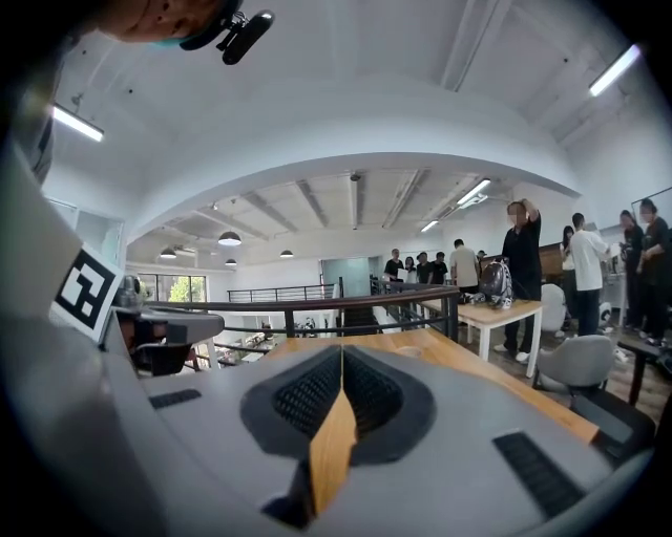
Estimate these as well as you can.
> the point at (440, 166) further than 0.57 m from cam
Yep
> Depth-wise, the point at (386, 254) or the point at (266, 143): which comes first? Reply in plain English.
Should be the point at (266, 143).
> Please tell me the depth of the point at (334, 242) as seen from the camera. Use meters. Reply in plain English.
Around 6.40 m.
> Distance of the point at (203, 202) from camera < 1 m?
Nope
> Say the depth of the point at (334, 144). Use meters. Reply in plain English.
About 1.17 m.
